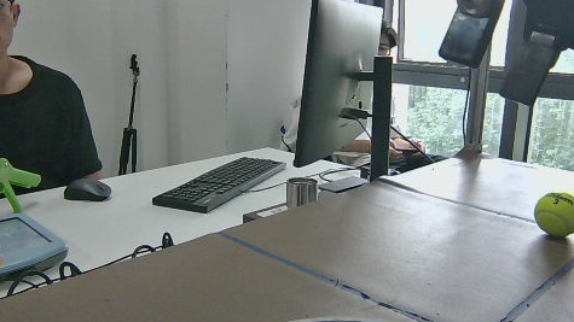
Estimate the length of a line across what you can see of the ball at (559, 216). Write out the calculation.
Real span: about 6.4 cm
Edge pixels: (559, 192), (559, 236)
Apparent span = 236 - 192 = 44 px
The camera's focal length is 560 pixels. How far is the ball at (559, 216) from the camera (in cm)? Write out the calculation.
Distance = focal length * real span / apparent span = 560 * 6.4 / 44 = 81.5 cm
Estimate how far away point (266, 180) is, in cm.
145.9
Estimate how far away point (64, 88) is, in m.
1.488
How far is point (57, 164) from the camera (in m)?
1.448
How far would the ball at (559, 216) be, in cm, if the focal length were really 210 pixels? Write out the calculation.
Distance = focal length * real span / apparent span = 210 * 6.4 / 44 = 30.5 cm
